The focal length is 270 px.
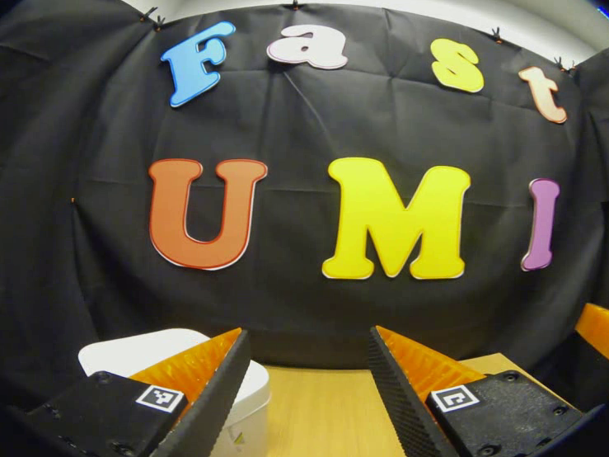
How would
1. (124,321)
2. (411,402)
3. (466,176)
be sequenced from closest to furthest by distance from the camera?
(411,402) → (466,176) → (124,321)

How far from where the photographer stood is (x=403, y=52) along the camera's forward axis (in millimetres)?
553

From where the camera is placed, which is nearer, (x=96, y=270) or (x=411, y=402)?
(x=411, y=402)

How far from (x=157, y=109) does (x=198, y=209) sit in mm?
358

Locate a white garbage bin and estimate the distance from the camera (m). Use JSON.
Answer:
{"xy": [143, 354], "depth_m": 0.262}

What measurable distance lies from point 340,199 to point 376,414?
0.56 metres

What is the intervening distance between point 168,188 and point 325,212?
381 millimetres

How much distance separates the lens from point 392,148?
0.55m

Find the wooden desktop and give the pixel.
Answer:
[325, 432]

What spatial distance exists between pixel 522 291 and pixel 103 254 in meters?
1.15

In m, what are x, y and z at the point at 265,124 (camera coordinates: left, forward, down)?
(0.092, 0.566, -0.273)

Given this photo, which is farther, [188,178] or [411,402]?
[188,178]

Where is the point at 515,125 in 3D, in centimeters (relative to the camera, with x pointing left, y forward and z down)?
(-61.9, 53.3, -34.3)

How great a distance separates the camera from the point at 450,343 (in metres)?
0.54

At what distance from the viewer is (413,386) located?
0.08m

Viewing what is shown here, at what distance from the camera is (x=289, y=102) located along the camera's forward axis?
56.3cm

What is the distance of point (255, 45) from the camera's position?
0.56 metres

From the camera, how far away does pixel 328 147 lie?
55.6 centimetres

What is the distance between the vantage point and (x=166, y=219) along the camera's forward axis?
570mm
